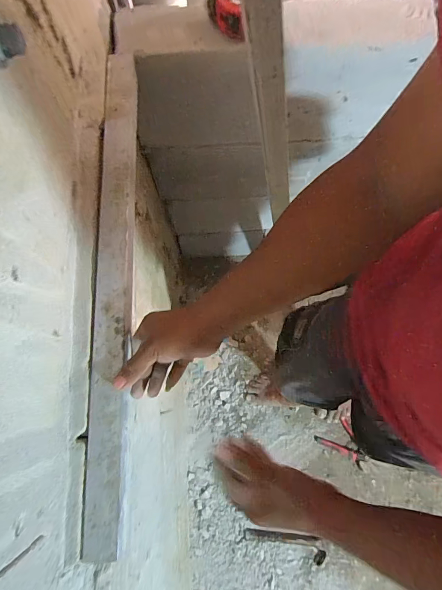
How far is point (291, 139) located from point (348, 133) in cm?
11.8

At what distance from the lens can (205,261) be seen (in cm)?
132.2

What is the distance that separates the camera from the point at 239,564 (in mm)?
1073

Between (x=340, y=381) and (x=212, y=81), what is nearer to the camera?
(x=212, y=81)

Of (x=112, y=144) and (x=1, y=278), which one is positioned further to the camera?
(x=112, y=144)

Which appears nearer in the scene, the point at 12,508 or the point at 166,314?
the point at 12,508

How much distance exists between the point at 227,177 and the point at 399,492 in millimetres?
1129

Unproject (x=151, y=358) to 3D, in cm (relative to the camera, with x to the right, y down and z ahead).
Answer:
(-7.5, 6.8, 37.0)

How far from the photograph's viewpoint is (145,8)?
536 millimetres

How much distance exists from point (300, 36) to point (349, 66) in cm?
10.4

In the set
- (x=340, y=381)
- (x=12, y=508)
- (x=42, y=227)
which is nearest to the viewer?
(x=12, y=508)

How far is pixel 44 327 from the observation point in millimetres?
293

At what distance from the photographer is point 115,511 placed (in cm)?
34.9

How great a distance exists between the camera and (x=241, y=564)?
1.07 metres

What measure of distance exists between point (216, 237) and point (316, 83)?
63.9cm

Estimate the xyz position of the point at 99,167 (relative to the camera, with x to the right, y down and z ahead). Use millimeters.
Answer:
(-169, -178, 480)

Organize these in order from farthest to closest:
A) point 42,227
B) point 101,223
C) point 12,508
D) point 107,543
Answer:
1. point 101,223
2. point 107,543
3. point 42,227
4. point 12,508

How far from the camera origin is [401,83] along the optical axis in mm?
596

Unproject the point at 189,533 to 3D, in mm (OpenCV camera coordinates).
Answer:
(-99, 744, 1072)

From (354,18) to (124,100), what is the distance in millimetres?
381

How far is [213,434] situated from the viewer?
116.1cm

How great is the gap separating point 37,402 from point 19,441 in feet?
0.11

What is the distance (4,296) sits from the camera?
0.24m
